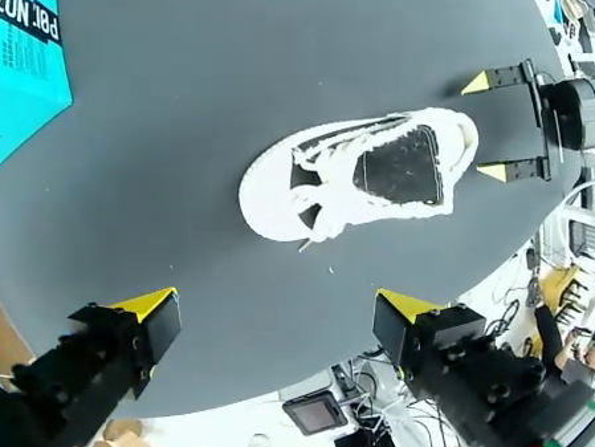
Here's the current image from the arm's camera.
Work out how far pixel 380,394 is from the camera's viewpoint.
Answer: Roughly 977 millimeters from the viewpoint.
How far from the camera would you say the shoe seen at 363,175 is?
Answer: Close to 211 millimeters.
How far away from the viewer does pixel 476,33 sit?
Answer: About 276 millimeters.
